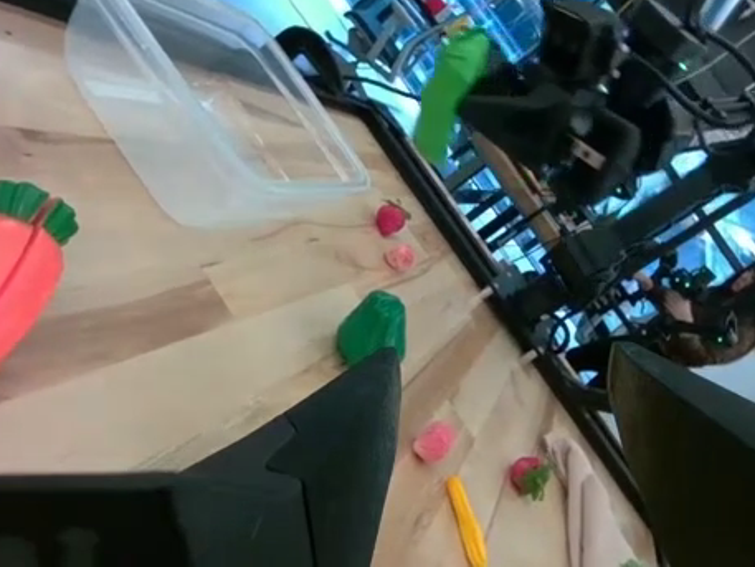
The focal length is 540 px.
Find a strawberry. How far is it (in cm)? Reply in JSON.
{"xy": [531, 473], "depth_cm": 48.2}
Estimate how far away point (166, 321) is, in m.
0.270
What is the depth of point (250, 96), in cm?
50.6
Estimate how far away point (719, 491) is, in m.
0.068
